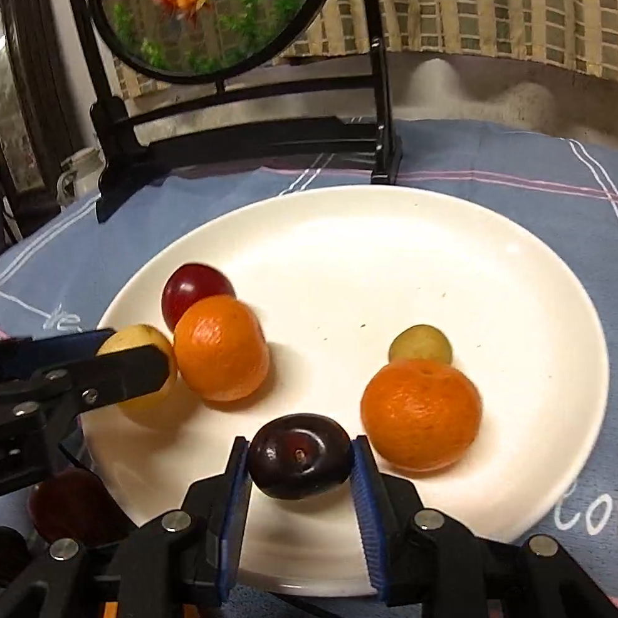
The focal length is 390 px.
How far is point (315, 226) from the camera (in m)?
0.258
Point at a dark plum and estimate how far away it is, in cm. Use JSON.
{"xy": [299, 454], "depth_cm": 10.6}
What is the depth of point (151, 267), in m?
0.226
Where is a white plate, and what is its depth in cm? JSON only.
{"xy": [338, 267], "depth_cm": 23.7}
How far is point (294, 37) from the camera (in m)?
0.273
